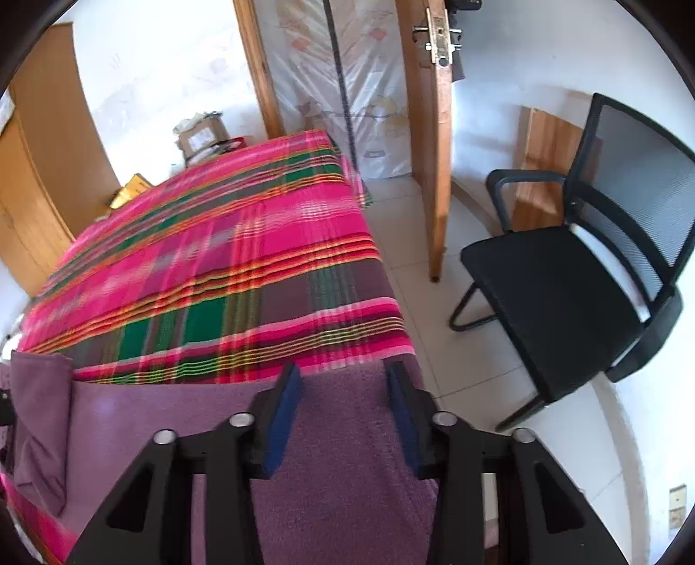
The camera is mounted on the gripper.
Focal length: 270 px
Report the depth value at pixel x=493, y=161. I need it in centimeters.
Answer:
Close to 101.5 cm.
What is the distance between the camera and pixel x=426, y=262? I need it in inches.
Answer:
The camera is 46.1 in from pixel x=426, y=262.
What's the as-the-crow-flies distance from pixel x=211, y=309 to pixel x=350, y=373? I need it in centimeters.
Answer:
Just about 11.7 cm.
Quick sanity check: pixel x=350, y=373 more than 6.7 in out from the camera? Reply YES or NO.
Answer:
NO
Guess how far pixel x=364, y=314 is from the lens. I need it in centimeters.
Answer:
Looks like 15.5 cm.
